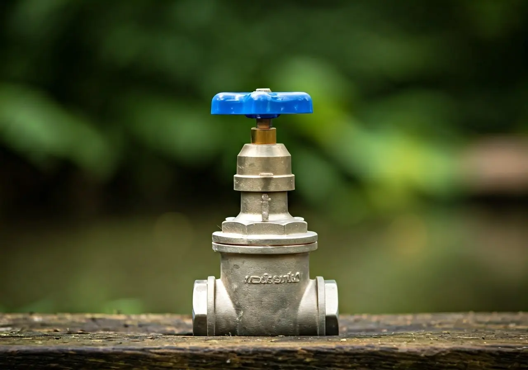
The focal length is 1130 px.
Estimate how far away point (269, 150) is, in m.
0.627
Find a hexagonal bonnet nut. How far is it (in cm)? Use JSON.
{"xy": [265, 227], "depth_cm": 62.0}
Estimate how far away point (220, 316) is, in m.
0.623
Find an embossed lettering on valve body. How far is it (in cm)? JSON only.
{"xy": [273, 278], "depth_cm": 61.9}
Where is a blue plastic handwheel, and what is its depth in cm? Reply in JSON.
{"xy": [261, 103], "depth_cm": 60.9}
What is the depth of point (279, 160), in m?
0.627
